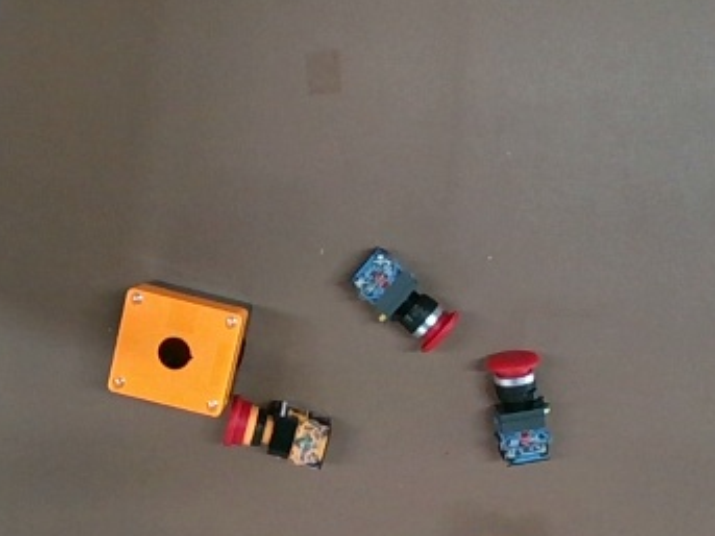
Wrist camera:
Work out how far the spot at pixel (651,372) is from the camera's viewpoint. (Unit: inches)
23 in

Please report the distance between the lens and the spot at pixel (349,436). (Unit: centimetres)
60 cm

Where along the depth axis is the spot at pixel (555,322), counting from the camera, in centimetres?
59 cm

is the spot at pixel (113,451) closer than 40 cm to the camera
no

